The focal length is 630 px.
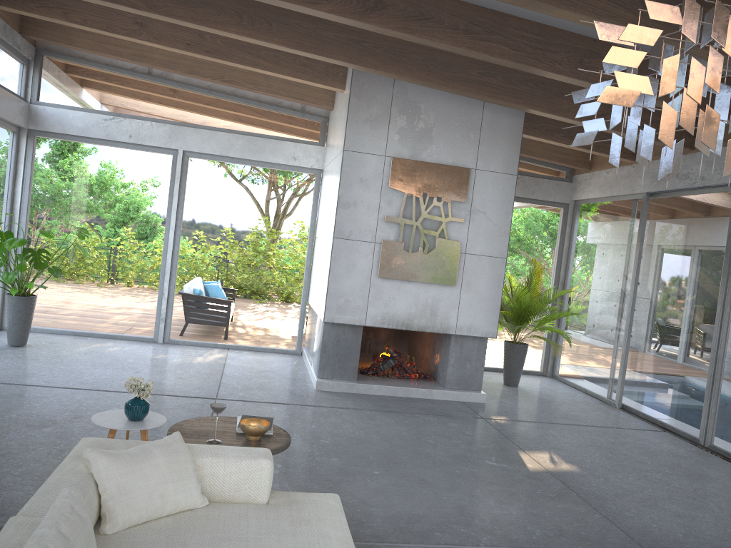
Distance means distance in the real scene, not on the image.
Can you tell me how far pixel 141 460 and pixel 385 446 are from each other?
2.78m

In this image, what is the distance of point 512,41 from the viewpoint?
5360 millimetres

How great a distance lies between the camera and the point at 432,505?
418 cm

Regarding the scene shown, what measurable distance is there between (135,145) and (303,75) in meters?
2.77

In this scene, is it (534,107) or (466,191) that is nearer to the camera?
(534,107)

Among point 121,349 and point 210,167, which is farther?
point 210,167

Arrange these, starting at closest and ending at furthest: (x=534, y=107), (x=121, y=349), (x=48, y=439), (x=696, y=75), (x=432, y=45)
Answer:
(x=696, y=75), (x=48, y=439), (x=432, y=45), (x=534, y=107), (x=121, y=349)

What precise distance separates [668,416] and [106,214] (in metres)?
7.51

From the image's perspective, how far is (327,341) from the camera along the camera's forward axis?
7184mm

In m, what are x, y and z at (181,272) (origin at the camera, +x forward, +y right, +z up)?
(8.82, -2.56, 0.01)

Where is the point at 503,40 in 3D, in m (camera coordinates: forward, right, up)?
(5.34, 1.17, 1.97)

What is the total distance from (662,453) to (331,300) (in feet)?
12.1

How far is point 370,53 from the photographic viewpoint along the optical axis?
634 centimetres

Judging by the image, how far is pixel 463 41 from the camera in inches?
208

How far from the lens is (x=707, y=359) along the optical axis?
263 inches

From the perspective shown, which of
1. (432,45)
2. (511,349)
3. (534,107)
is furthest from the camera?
(511,349)

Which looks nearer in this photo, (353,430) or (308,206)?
(353,430)

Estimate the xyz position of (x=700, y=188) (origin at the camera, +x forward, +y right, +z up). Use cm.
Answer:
(705, 374, 95)

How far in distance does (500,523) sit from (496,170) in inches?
170

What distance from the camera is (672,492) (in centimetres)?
501

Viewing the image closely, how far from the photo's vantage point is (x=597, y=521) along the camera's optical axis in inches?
167

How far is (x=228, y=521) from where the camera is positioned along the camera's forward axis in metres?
2.91

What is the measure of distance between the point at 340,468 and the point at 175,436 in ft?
5.94
